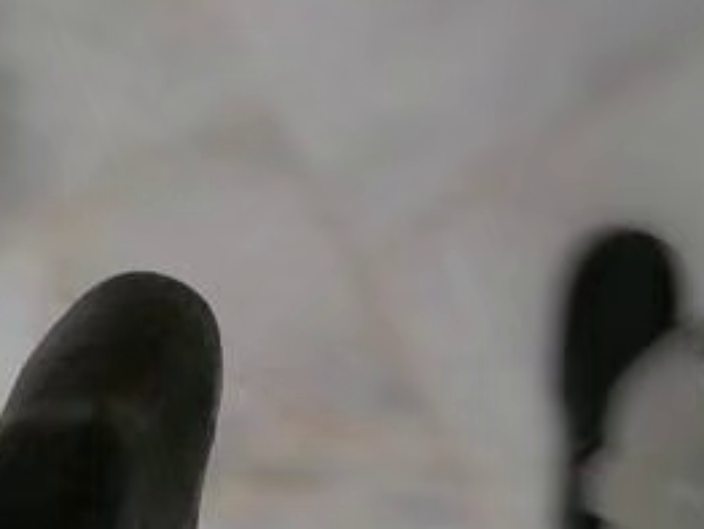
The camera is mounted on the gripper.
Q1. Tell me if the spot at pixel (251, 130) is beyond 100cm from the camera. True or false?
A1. False

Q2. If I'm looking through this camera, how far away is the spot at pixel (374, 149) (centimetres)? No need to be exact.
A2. 63

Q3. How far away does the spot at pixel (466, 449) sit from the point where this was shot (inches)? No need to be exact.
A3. 25

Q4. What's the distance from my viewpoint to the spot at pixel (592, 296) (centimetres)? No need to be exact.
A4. 61

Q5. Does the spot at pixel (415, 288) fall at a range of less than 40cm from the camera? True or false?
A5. False

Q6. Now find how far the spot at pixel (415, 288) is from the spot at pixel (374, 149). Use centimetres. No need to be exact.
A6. 8

